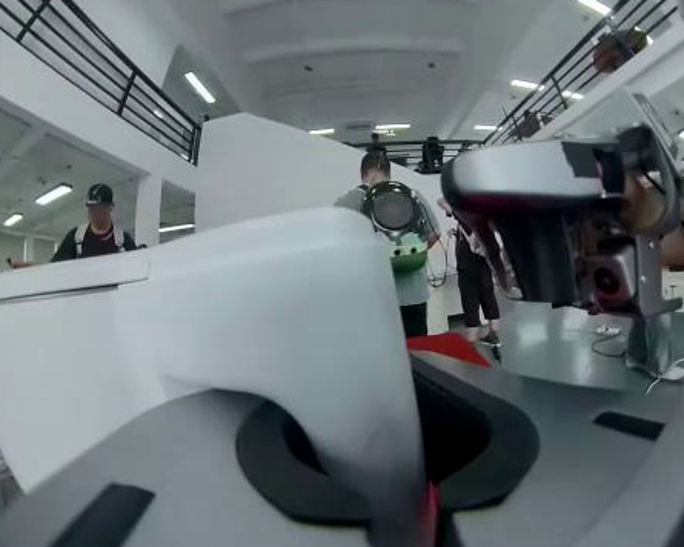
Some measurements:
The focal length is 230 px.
the white handle at (338, 363) depth estimate ... 0.07 m
camera-to-spot at (357, 106) distance ... 4.76 m
the spot at (171, 166) depth from viewpoint ... 2.84 m
